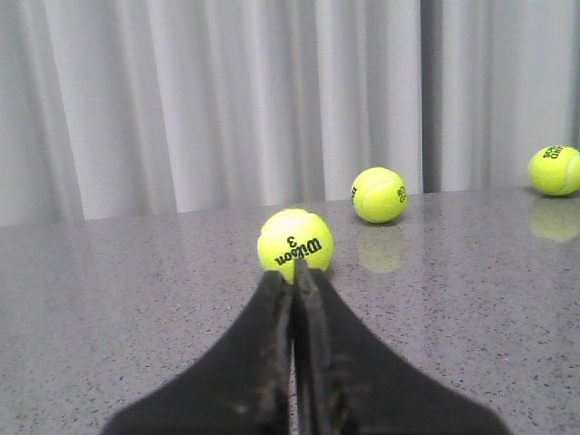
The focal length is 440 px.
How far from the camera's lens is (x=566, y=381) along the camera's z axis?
0.821 ft

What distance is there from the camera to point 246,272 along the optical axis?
0.44m

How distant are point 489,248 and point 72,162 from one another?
1.881 feet

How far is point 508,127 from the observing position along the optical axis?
0.66 metres

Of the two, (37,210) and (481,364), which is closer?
(481,364)

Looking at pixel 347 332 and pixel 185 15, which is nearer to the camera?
pixel 347 332

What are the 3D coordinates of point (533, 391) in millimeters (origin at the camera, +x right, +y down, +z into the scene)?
(133, 106, 246)

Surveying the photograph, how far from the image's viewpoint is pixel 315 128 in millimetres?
657

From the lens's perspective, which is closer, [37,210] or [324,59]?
[324,59]

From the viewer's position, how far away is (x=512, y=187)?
2.110ft

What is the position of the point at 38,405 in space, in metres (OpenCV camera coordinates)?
(-0.153, 0.127, 0.272)

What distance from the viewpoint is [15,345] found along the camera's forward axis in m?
0.34

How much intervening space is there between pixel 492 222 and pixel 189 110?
1.415ft

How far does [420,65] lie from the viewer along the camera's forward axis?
0.61 metres

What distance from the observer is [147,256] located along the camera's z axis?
0.51 meters

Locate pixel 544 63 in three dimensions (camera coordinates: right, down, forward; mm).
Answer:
(350, -184, 619)

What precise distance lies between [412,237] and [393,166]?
200mm

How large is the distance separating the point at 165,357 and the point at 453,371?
0.19 meters

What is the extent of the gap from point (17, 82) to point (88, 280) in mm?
370

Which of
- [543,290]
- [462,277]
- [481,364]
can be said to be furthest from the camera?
[462,277]

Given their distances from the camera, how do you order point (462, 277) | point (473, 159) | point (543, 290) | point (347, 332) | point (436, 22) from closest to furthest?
point (347, 332)
point (543, 290)
point (462, 277)
point (436, 22)
point (473, 159)

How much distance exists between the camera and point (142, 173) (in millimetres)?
686

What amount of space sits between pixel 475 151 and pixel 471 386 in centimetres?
47.2
